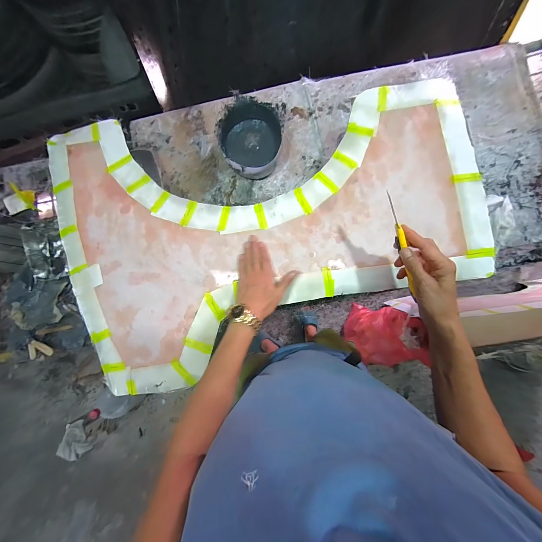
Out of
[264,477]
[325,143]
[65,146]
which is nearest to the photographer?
[264,477]

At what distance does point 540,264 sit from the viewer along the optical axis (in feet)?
4.441

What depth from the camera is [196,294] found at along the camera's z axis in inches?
19.90

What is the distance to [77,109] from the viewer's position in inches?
45.46

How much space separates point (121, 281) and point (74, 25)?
1.482 m

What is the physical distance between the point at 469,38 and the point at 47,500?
306.9 cm

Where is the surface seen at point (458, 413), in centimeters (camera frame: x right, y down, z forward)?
(26.2, 19.9, 32.7)

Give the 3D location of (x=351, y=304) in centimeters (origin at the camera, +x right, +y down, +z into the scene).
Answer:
(45.7, 19.0, 133.6)

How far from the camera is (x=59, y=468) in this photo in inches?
50.92

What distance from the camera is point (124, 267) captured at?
51.5 cm

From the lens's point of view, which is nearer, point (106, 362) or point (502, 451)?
point (502, 451)

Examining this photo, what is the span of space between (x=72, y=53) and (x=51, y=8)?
23.6 cm

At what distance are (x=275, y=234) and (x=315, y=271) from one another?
11.6cm

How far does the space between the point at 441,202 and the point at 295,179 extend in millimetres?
376

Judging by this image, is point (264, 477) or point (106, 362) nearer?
point (264, 477)

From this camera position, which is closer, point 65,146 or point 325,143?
point 65,146

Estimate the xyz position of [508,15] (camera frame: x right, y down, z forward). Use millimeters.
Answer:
(948, -1017, 932)

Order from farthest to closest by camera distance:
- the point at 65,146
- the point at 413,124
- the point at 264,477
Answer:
1. the point at 65,146
2. the point at 413,124
3. the point at 264,477

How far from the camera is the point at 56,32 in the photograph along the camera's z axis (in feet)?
3.756

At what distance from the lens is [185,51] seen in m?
1.033

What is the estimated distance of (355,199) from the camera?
499 millimetres

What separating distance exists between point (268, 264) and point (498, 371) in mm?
1599

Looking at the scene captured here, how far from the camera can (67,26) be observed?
44.10 inches
